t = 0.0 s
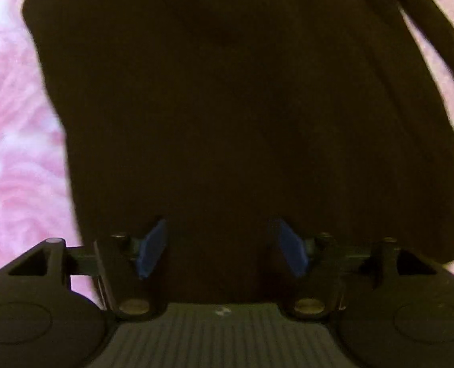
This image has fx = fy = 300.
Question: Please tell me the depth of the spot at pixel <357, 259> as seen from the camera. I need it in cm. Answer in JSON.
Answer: {"estimate_cm": 8.9}

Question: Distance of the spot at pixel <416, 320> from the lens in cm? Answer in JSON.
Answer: {"estimate_cm": 5.2}

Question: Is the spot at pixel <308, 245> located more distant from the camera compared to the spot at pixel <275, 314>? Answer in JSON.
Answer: {"estimate": true}

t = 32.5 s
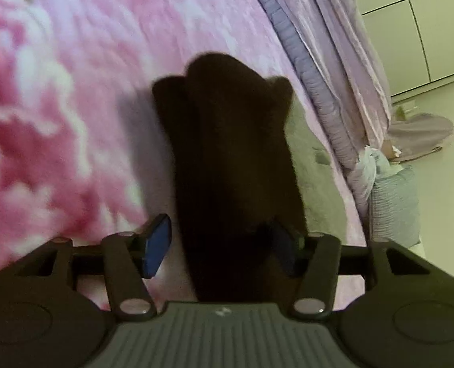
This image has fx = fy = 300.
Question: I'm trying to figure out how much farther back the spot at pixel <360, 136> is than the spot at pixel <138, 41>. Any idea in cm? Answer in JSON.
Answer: {"estimate_cm": 67.9}

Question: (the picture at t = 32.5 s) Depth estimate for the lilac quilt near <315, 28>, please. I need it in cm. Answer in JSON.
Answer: {"estimate_cm": 65.0}

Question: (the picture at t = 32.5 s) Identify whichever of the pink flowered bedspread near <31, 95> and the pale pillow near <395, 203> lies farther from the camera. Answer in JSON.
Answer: {"estimate": "pale pillow"}

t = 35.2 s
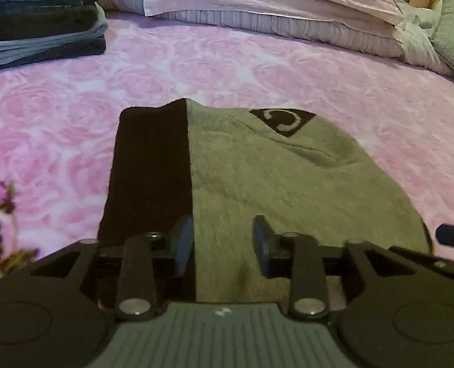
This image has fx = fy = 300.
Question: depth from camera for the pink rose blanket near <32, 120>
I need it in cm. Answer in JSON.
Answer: {"estimate_cm": 32.8}

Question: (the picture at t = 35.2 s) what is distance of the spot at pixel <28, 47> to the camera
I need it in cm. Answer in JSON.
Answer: {"estimate_cm": 39.7}

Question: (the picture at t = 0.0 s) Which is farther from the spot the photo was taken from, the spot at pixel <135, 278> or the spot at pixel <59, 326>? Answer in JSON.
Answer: {"estimate": "spot at pixel <135, 278>"}

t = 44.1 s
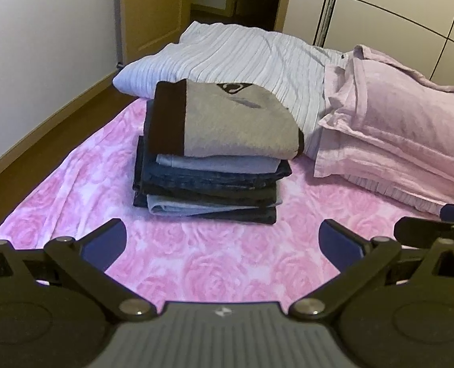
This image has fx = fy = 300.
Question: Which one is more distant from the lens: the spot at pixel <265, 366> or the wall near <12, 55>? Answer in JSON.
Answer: {"estimate": "wall near <12, 55>"}

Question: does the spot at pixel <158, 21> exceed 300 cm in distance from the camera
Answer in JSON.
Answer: {"estimate": false}

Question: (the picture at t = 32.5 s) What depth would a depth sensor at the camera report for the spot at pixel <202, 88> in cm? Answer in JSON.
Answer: {"estimate_cm": 16.3}

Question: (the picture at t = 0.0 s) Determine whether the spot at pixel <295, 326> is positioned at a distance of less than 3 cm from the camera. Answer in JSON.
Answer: {"estimate": false}

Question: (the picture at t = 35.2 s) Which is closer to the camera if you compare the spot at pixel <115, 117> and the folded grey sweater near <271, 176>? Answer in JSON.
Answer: {"estimate": "folded grey sweater near <271, 176>"}

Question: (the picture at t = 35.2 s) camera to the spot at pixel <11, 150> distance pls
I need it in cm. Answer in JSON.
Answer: {"estimate_cm": 28.4}

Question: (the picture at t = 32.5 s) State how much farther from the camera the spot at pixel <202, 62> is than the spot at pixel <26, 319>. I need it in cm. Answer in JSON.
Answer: {"estimate_cm": 11.3}

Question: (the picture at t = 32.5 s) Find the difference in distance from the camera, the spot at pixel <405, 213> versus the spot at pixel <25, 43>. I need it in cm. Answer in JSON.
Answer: {"estimate_cm": 99.6}

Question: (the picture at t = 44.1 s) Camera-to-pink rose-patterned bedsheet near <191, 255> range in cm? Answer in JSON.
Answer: {"estimate_cm": 61.8}

